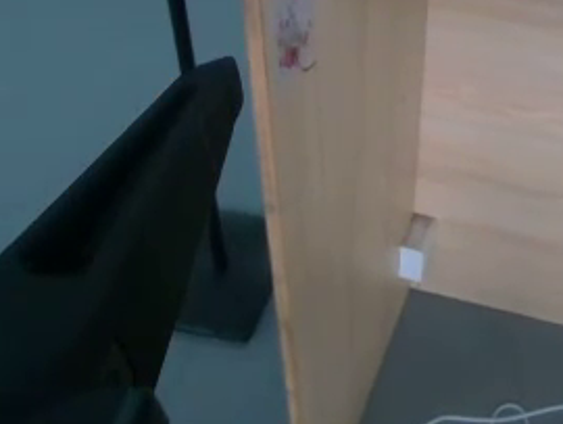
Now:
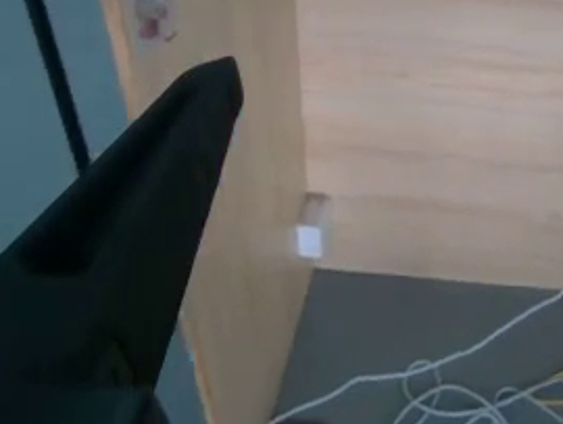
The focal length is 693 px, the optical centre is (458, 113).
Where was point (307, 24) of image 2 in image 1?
[436, 46]
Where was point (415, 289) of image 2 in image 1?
[513, 326]
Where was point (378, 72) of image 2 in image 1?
[503, 102]
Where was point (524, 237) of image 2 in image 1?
out of view
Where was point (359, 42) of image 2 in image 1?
[488, 70]
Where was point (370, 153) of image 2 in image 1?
[483, 183]
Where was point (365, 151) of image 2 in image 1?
[479, 181]
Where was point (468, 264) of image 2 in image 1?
out of view
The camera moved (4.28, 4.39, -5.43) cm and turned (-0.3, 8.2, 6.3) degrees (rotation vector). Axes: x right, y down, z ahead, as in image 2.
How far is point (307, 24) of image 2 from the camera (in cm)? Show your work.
Same point in image 1: (436, 46)
Lens distortion: small
Without the rotation = (436, 46) rotated by (0.3, -8.2, -6.3) degrees = (328, 50)
Parallax in y = 50 - 24 = 26 px
Pixels from centre = 50 - 113 = -63 px
Depth = (focal length * move down - pixels from centre * move ahead) / parallax = (693 * 4.39 - (-63) * (-5.43)) / 26 = (3042.27 - 342.09) / 26 = 2700.18 / 26 = 103.9 cm
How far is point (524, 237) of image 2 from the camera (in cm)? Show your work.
Same point in image 1: out of view, so can't triangulate
Depth ≈ 128.9 cm
